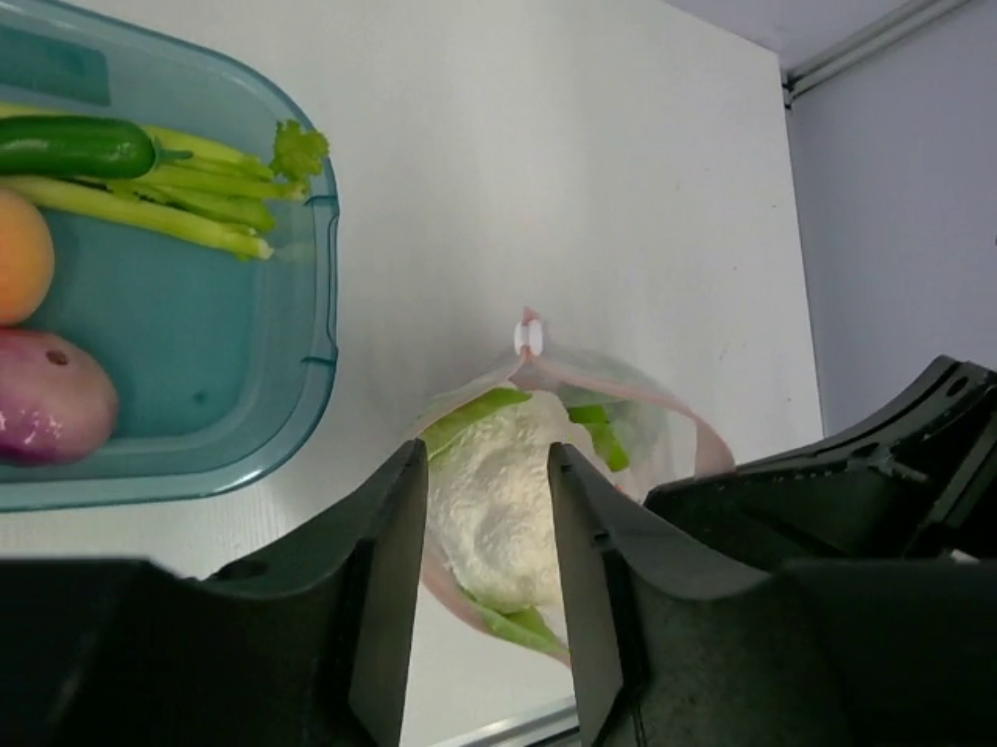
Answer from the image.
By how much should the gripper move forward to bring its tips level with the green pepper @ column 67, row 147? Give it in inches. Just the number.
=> 8.7
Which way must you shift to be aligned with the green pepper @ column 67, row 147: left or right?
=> left
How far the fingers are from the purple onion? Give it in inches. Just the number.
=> 10.3
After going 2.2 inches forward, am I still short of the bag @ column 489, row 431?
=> Yes
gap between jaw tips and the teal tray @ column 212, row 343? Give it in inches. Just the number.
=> 12.2
